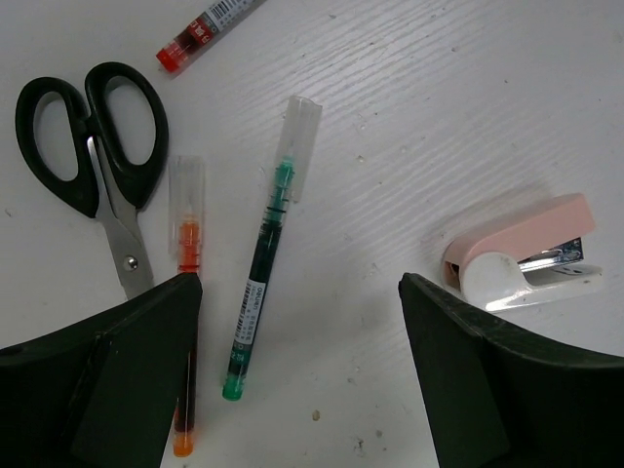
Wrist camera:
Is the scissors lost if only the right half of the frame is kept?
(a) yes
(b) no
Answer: a
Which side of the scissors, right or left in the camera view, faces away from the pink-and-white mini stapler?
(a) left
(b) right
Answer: a
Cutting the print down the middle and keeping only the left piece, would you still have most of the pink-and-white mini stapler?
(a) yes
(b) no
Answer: b
